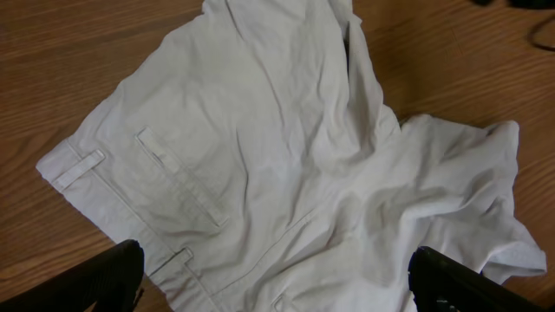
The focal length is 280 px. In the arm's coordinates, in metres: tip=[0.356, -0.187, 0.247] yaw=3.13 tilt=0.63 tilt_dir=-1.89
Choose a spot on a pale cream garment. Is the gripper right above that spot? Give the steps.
Pale cream garment: at (244, 161)
Where the gripper would land: (231, 213)
Offset right in the picture: about 0.014 m
Offset up in the picture: about 0.063 m
Picture right, in the arm's axes = (cos(yaw), sin(yaw)) = (cos(3.13), sin(3.13)) = (-1.000, 0.012)
Picture up, in the arm's axes = (-sin(yaw), cos(yaw)) = (-0.012, -1.000)
Move = offset right * picture right + offset up * picture up = 0.014 * (-1.000, 0.012) + 0.063 * (-0.012, -1.000) = (-0.015, -0.063) m
Goal = tip + move = (0.356, -0.187) + (-0.015, -0.063) = (0.341, -0.250) m
Length of the move = sqrt((-0.015)^2 + (-0.063)^2) = 0.065 m
Lined up (within 0.02 m)? 0.065 >= 0.02, so no
